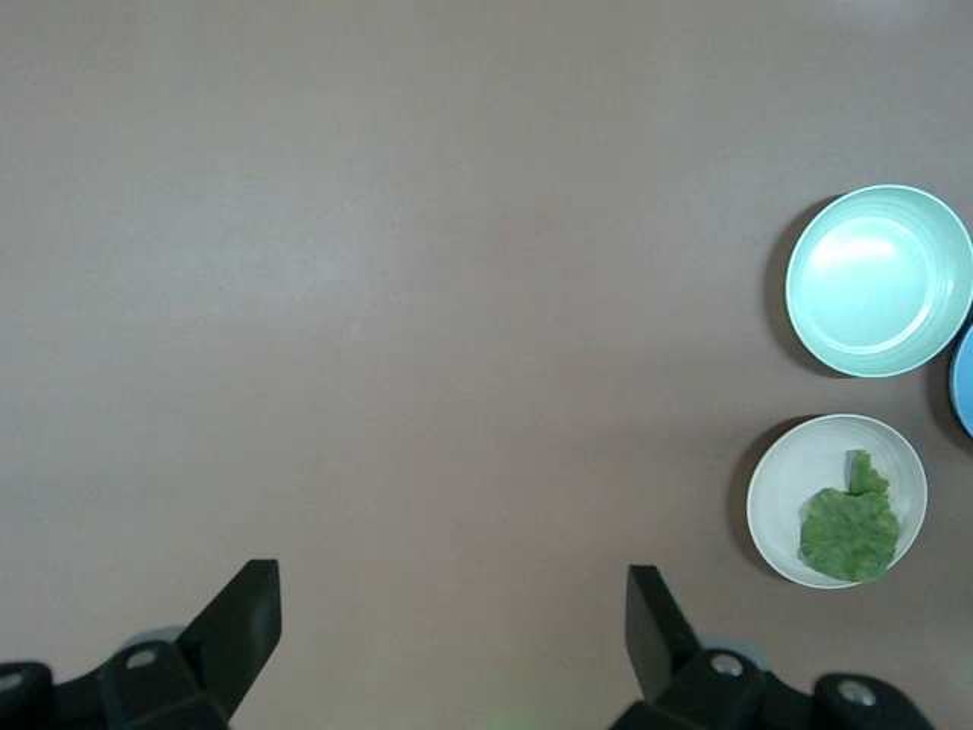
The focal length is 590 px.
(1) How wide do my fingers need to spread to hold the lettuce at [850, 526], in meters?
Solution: 0.106 m
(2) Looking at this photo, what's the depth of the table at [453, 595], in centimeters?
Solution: 67.1 cm
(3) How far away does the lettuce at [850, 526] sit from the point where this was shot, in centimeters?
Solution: 64.4 cm
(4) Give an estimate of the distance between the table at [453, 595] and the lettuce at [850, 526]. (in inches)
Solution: 17.6 in
